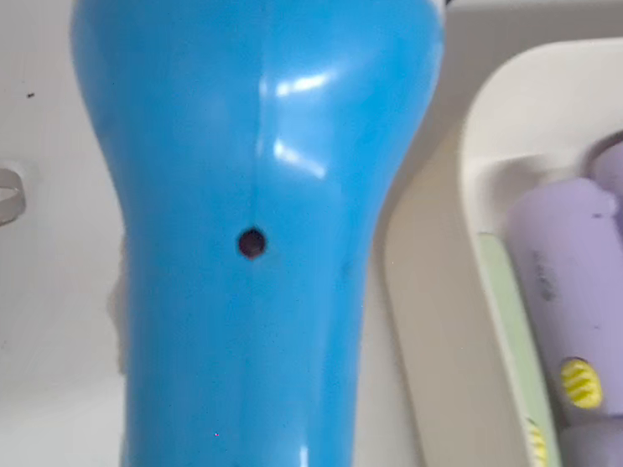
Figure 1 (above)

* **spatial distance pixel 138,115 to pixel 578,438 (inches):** 8
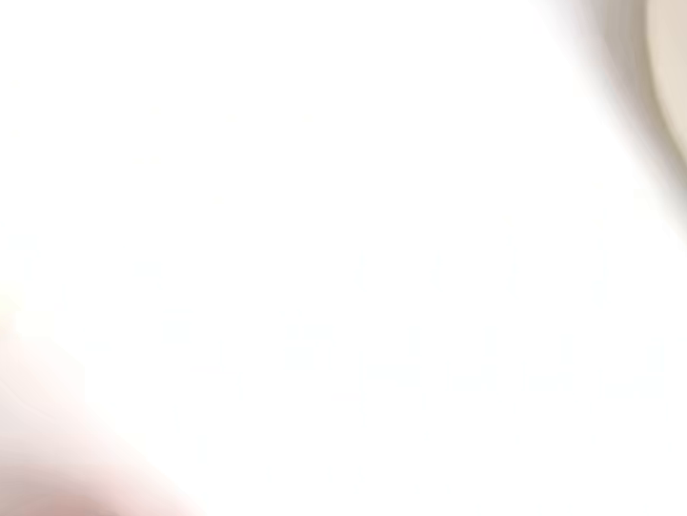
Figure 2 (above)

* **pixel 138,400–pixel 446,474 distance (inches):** 2
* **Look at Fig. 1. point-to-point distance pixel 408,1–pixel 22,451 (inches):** 8
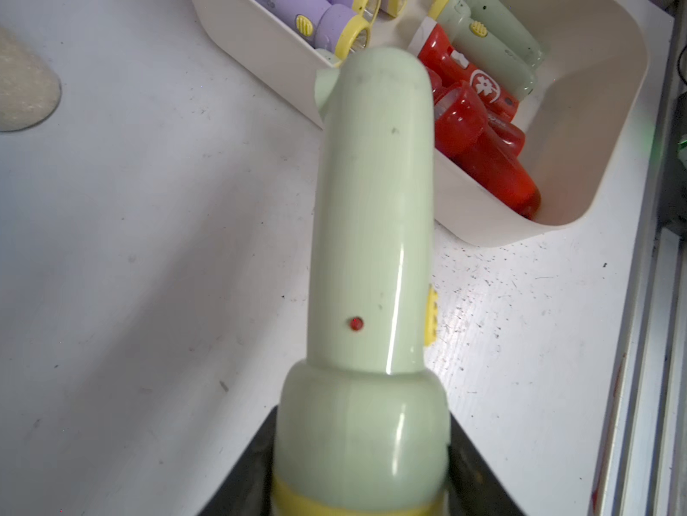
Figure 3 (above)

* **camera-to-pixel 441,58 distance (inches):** 10
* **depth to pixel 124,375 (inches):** 8
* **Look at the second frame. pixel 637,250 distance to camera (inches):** 6
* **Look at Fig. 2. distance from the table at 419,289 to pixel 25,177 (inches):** 3
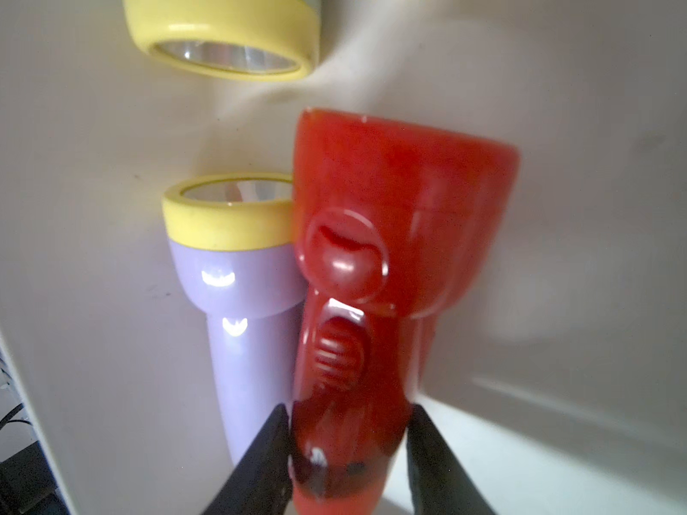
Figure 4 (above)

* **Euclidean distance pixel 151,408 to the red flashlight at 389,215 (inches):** 4
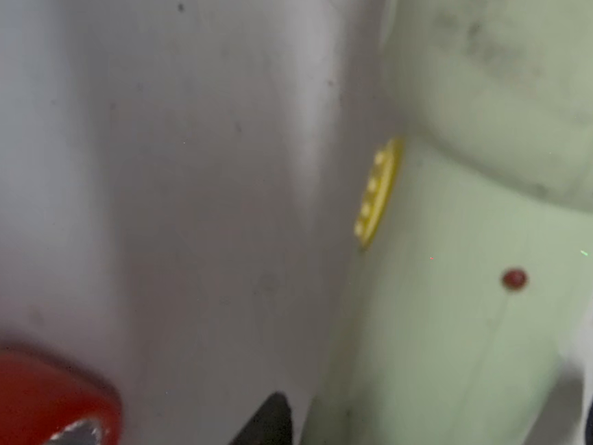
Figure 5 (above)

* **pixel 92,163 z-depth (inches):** 5
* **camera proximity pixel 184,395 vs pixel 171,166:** pixel 171,166
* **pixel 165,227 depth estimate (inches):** 5
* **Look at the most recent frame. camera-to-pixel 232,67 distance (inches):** 4
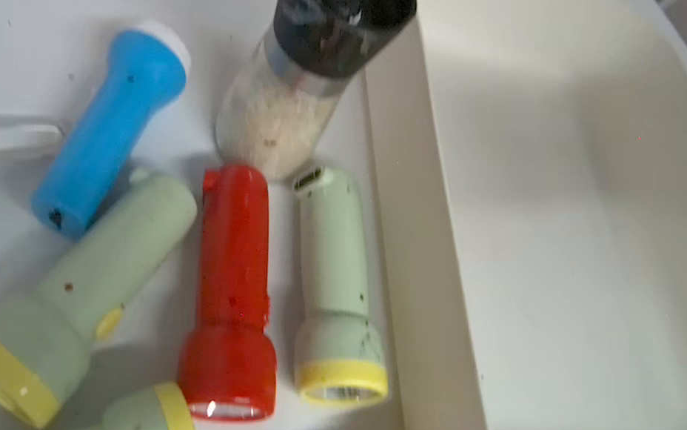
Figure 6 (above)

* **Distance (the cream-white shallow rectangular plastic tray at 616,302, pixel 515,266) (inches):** 3
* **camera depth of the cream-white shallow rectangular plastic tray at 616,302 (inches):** 16
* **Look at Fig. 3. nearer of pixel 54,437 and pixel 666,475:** pixel 54,437
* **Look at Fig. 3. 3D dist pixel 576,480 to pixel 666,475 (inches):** 4
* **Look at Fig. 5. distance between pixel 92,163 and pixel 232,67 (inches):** 2
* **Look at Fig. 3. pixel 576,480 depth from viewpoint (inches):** 9
